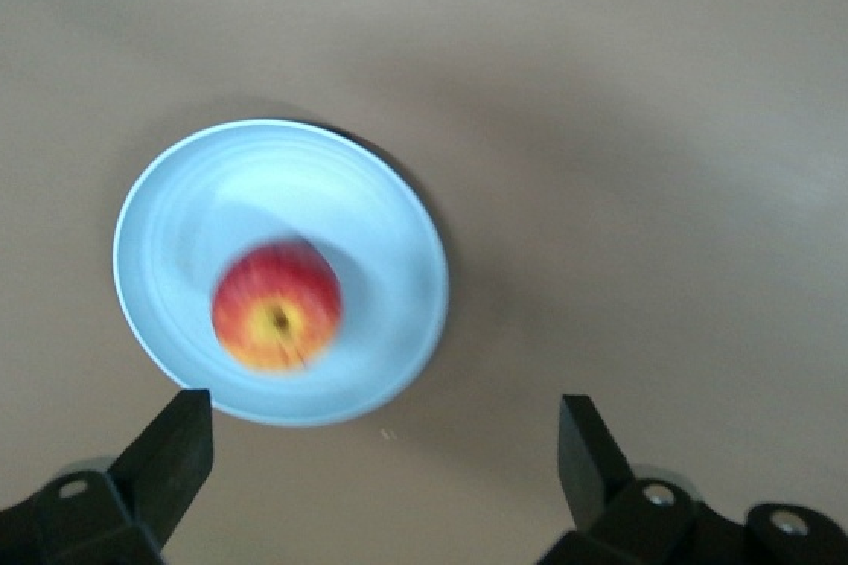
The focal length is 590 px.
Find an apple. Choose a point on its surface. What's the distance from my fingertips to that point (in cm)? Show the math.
Where the fingertips would meet: pixel (386, 429), depth: about 16.4 cm
Apple: pixel (277, 297), depth: about 30.3 cm
Ahead = object depth - fingertip depth = 30.3 - 16.4 = 13.9 cm
Right of the fingertips: about -6.5 cm
Down from the fingertips: about -1.5 cm
Straight-line distance = sqrt(ahead^2 + right^2 + down^2) = sqrt(13.9^2 + (-6.5)^2 + (-1.5)^2) = 15.4 cm
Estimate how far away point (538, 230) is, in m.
0.36
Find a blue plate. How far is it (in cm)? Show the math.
Pixel: (241, 185)
Edges: (114, 272), (446, 272)
Size in the image = 446 - 114 = 332 px
Actual size: about 20.0 cm
Depth = focal length * actual size / size in the image = 590 * 20.0 / 332 = 35.5 cm
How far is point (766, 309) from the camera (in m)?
0.37
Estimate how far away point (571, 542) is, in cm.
8.6
